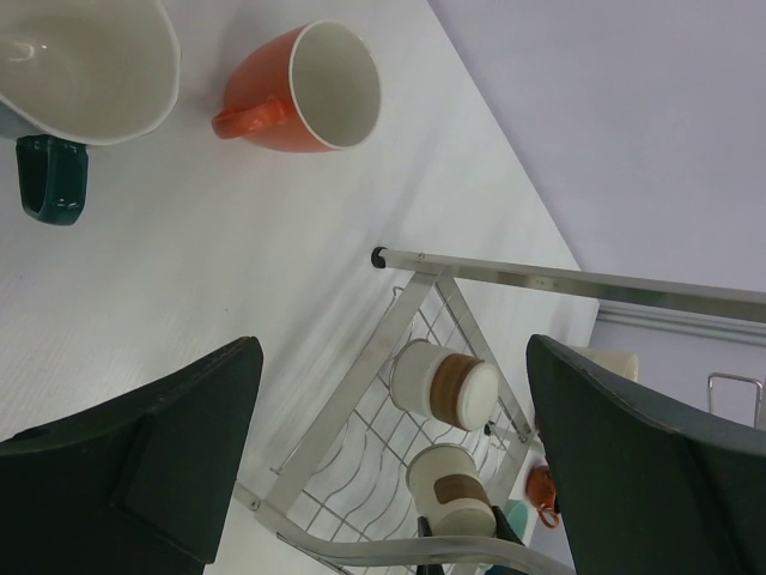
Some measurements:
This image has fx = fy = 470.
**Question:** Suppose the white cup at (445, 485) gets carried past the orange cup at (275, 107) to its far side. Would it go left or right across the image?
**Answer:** Left

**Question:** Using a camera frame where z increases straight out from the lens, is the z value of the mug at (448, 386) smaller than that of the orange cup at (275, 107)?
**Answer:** No

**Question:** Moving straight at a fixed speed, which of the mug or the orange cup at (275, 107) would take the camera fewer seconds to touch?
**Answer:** The orange cup

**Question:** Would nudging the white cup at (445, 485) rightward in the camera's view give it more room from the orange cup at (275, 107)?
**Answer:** Yes

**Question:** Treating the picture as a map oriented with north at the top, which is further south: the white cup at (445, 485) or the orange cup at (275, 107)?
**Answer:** The white cup

